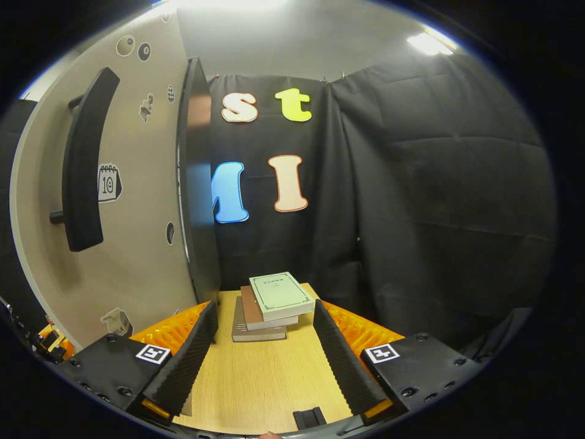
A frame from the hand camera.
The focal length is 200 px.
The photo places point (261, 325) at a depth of 0.489m.
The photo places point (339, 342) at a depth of 0.085m.
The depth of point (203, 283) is 0.405m.
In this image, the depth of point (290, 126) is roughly 0.877m.
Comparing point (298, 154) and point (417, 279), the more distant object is point (298, 154).
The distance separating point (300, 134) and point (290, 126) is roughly 0.068m.
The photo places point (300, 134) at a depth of 0.890m.
